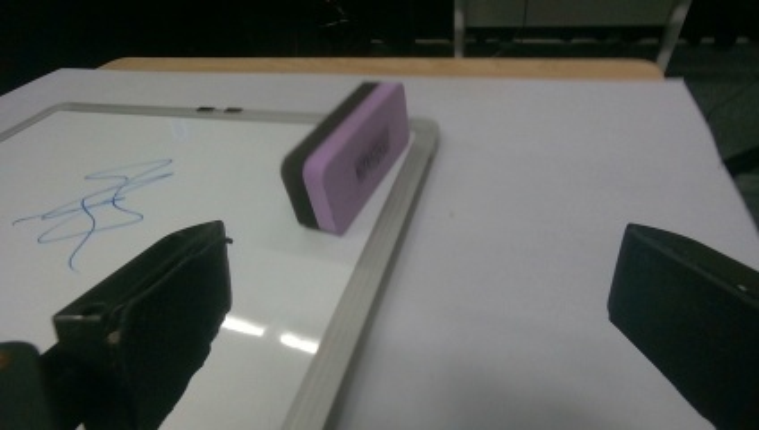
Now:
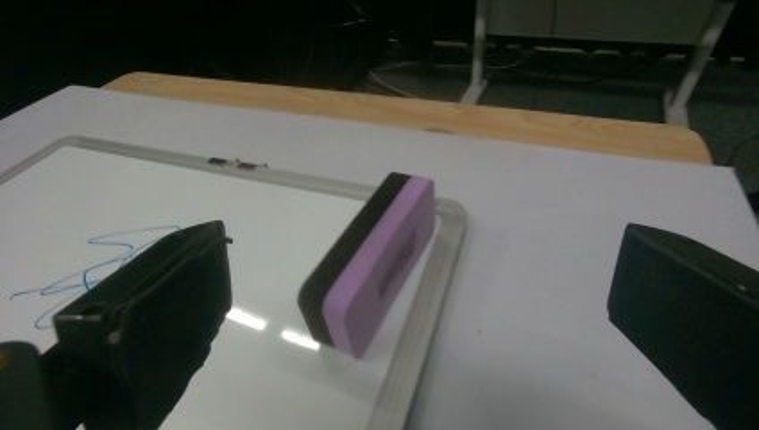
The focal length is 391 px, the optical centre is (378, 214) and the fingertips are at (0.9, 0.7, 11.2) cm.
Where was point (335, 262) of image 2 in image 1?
[314, 140]
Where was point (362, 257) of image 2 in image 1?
[338, 135]
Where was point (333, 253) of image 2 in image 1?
[313, 135]
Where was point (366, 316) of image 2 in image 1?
[343, 188]
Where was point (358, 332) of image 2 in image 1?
[337, 201]
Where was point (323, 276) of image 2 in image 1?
[302, 151]
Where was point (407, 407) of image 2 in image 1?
[385, 264]
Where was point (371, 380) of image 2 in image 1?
[351, 250]
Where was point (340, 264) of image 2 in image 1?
[318, 141]
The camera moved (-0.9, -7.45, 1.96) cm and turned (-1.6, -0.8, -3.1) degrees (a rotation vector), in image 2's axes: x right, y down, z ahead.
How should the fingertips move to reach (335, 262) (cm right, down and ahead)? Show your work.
In image 1: (314, 140)
Lens distortion: small
Corrected for the turn = (314, 140) rotated by (1.6, 0.8, 3.1) degrees = (324, 126)
Disparity in y = 126 - 262 = -136 px
Pixels from centre = 126 - 214 = -88 px
Depth = (focal length * move down - pixels from centre * move ahead) / disparity = (391 * (-7.45) - (-88) * 1.96) / (-136) = (-2912.95 - (-172.48)) / (-136) = -2740.47 / (-136) = 20.2 cm
Right of the camera = (x - centre x) * depth / focal length = (335 - 378) * 20.2 / 391 = -2.2 cm
Down from the camera = (y - centre y) * depth / focal length = (262 - 214) * 20.2 / 391 = 2.5 cm
From the fingertips = (right, down, depth) - fingertips = (-2.2, 2.5, 20.2) - (0.9, 0.7, 11.2) = (-3.1, 1.8, 9.0) cm
Is that point where the fingertips would close? no
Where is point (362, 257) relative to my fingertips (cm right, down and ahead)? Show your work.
In image 1: (338, 135)
Lens distortion: small
Corrected for the turn = (338, 135) rotated by (1.6, 0.8, 3.1) degrees = (348, 122)
Disparity in y = 122 - 257 = -135 px
Pixels from centre = 122 - 214 = -92 px
Depth = (focal length * move down - pixels from centre * move ahead) / disparity = (391 * (-7.45) - (-92) * 1.96) / (-135) = (-2912.95 - (-180.32)) / (-135) = -2732.63 / (-135) = 20.2 cm
Right of the camera = (x - centre x) * depth / focal length = (362 - 378) * 20.2 / 391 = -0.8 cm
Down from the camera = (y - centre y) * depth / focal length = (257 - 214) * 20.2 / 391 = 2.2 cm
From the fingertips = (right, down, depth) - fingertips = (-0.8, 2.2, 20.2) - (0.9, 0.7, 11.2) = (-1.7, 1.5, 9.0) cm
Is that point where the fingertips would close? no
